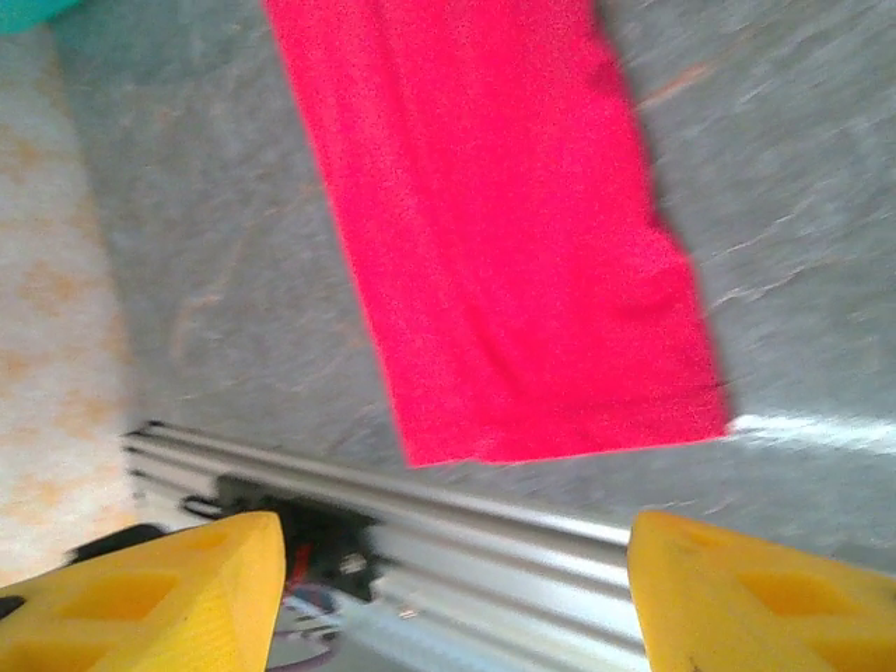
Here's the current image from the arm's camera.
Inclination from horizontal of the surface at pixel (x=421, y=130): 2 degrees
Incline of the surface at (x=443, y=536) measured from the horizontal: 2 degrees
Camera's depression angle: 49 degrees
